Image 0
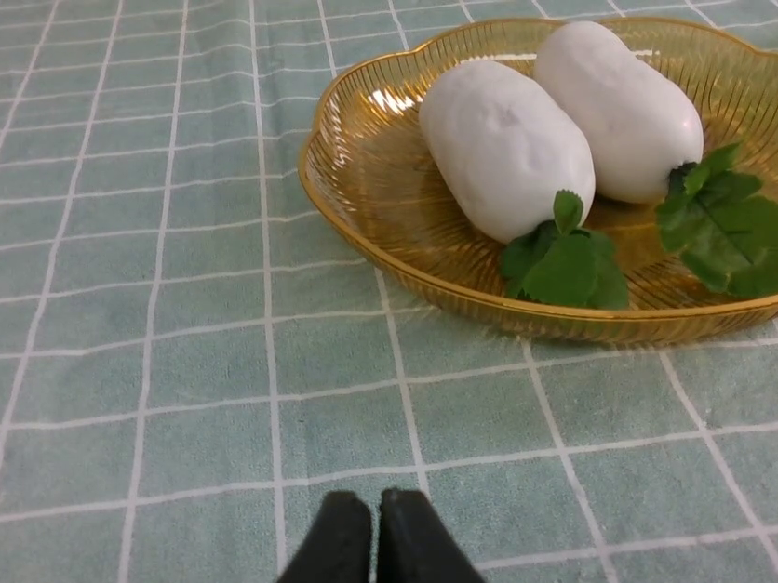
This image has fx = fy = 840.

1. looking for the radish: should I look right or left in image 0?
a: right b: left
a
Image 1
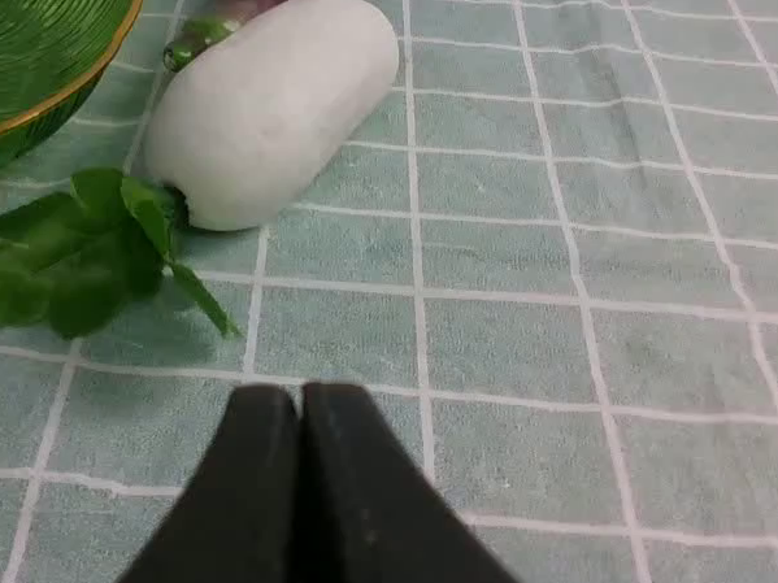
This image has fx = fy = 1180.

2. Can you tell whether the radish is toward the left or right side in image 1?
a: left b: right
a
